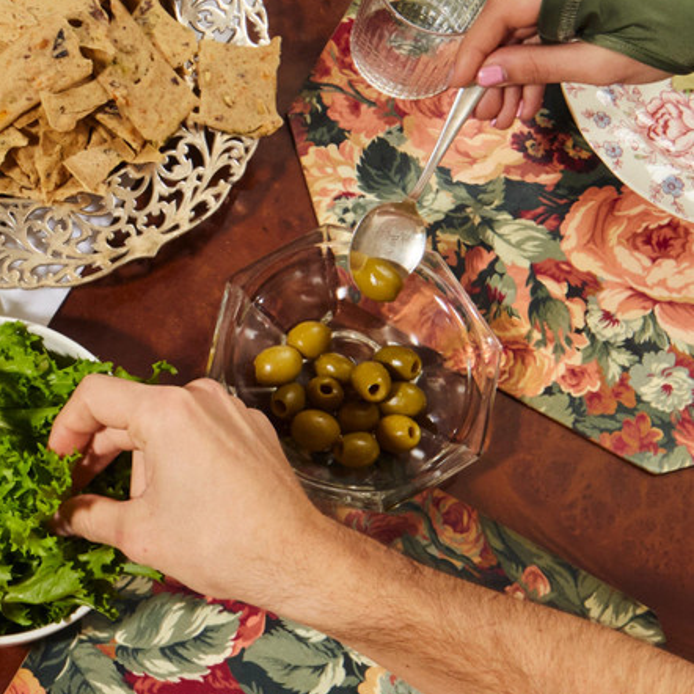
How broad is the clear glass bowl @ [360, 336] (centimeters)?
14.6 centimeters
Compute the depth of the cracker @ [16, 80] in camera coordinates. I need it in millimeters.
709 millimeters
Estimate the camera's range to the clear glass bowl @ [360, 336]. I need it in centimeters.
72.7 centimeters
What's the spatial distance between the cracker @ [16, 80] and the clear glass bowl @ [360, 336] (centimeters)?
21.4 centimeters
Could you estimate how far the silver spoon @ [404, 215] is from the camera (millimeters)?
727 millimeters
